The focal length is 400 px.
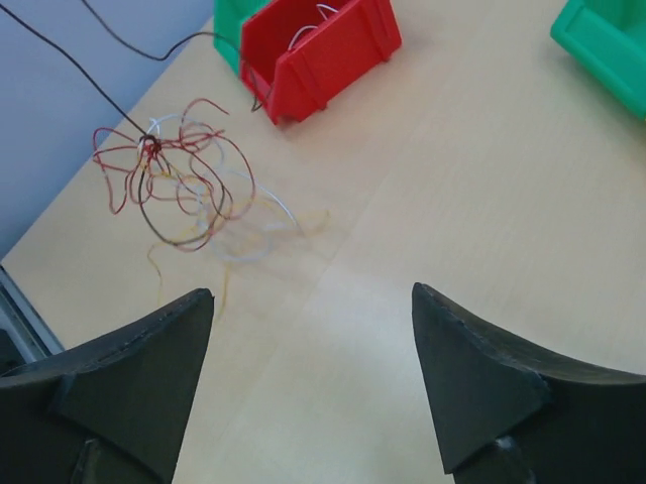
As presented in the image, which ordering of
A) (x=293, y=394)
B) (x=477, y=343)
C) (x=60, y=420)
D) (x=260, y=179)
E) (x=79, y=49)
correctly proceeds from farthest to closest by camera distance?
1. (x=79, y=49)
2. (x=260, y=179)
3. (x=293, y=394)
4. (x=477, y=343)
5. (x=60, y=420)

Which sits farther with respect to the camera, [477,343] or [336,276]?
[336,276]

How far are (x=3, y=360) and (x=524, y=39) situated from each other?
0.634 metres

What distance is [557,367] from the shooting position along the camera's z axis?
0.073m

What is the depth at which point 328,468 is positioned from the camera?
26.0 cm

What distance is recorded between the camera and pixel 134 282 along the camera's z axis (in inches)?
17.04

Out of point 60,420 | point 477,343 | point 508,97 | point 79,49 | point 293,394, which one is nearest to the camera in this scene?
point 60,420

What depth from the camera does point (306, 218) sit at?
37.6 cm

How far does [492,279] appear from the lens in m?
0.277

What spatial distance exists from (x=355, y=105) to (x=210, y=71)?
0.975 ft

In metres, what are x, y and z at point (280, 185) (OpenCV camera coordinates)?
(-0.046, -0.062, 0.414)

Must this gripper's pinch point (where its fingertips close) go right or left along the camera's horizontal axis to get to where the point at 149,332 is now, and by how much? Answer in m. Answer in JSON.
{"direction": "left", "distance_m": 0.038}

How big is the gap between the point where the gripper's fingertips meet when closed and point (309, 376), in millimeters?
168

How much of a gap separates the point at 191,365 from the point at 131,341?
36 mm

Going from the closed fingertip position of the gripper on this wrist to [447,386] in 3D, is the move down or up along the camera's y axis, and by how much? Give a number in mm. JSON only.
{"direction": "down", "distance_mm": 19}

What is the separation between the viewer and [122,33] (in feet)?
2.155

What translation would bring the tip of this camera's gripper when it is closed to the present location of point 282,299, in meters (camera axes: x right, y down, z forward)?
(-0.031, 0.028, 0.193)

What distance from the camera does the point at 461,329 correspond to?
0.322 feet

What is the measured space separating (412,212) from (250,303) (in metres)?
0.161

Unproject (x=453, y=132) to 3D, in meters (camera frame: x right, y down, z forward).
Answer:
(0.115, -0.101, 0.355)

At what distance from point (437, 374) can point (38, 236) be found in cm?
64.0

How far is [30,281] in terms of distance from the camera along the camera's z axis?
1.708ft

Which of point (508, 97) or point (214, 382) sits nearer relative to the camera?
point (214, 382)

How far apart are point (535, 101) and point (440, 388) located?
0.311 m

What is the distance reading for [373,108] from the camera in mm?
413

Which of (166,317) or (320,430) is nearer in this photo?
(166,317)

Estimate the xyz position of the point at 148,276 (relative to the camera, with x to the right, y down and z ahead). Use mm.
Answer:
(-189, 34, 427)
